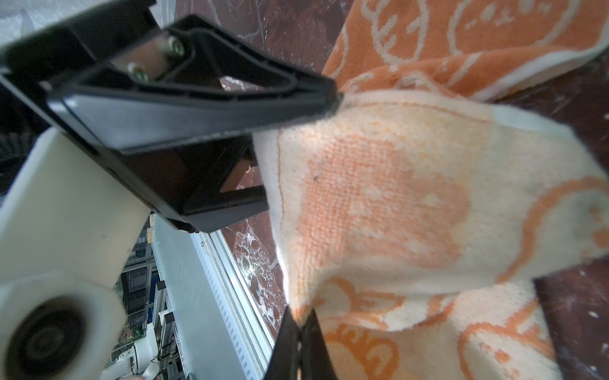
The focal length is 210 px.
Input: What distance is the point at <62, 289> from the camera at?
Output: Approximately 7.0 cm.
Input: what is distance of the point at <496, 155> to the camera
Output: Approximately 7.9 cm.
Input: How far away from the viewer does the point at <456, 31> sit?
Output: Approximately 12.8 cm.
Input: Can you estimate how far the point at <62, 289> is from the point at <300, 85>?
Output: Approximately 10.1 cm.
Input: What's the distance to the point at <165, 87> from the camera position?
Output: Approximately 7.0 cm.
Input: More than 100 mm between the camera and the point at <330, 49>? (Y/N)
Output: Y.
